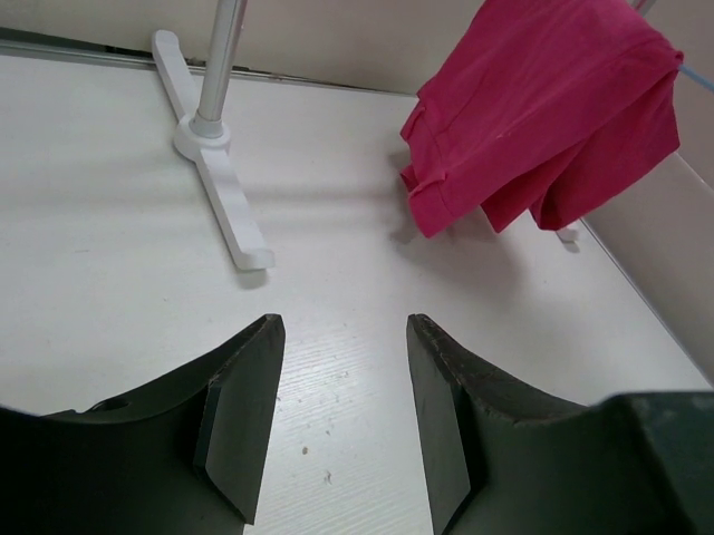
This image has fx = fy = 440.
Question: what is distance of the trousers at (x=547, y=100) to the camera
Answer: 38.6 centimeters.

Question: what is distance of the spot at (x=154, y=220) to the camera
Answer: 41.3 centimeters.

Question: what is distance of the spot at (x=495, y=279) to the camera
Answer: 54.8 centimeters.

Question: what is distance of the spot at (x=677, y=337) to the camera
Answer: 65.9 centimeters.

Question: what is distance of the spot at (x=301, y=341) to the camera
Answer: 39.6 centimeters.

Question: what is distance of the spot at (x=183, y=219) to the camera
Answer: 42.7 centimeters.

